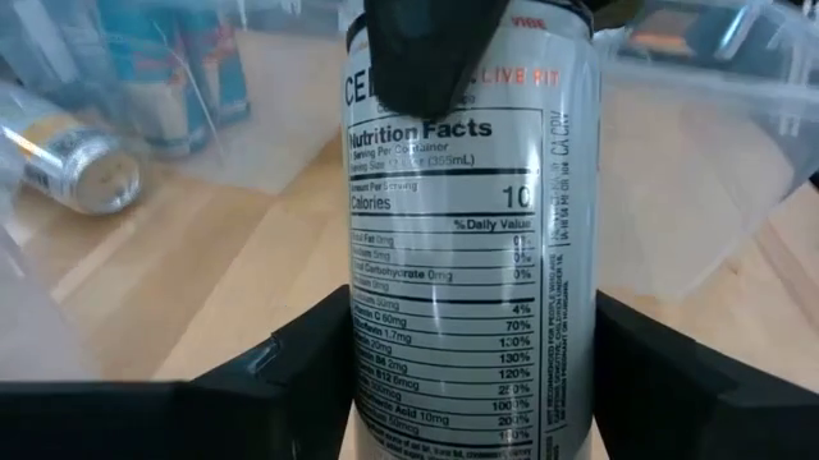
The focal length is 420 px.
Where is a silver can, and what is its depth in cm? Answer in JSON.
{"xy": [474, 183], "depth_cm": 6.5}
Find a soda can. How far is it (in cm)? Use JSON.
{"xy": [143, 36], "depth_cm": 26.8}
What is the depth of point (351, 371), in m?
0.09
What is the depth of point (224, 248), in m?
0.29
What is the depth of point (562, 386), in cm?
7.3
